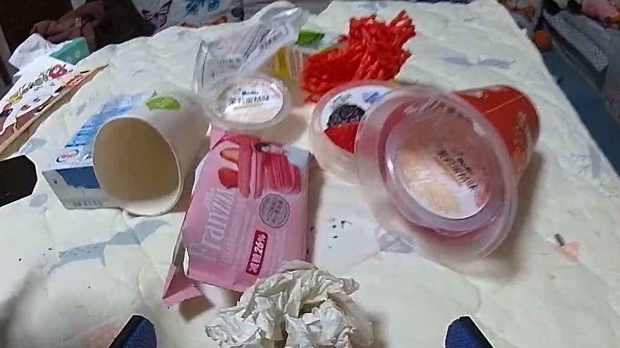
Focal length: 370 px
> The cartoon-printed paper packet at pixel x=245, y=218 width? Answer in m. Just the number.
0.065
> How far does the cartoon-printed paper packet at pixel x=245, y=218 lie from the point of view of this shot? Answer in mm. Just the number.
182
